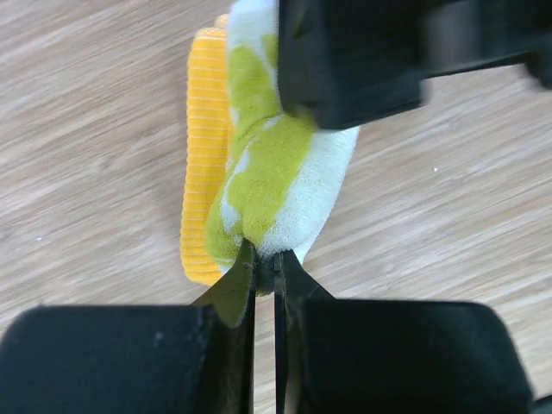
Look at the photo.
- Looking down the gripper's axis, how far ahead of the tips is the towel at (282, 166)?
- about 0.8 cm
- In which direction and by how much should the end effector translate sideways to align with the towel at (282, 166)?
- right 0.5 cm
